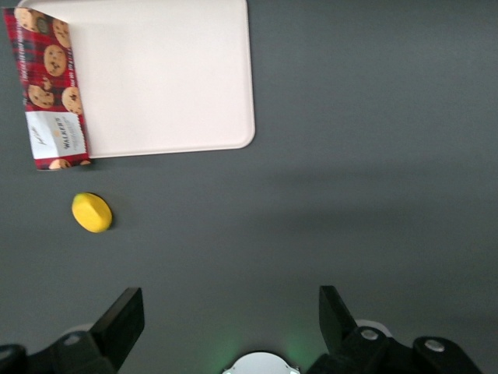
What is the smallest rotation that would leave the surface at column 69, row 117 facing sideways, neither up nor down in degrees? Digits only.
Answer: 12
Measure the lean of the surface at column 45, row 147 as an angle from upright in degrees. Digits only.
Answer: 78
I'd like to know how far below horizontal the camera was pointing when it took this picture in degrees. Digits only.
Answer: 74
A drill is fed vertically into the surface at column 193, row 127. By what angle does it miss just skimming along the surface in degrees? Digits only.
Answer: 90
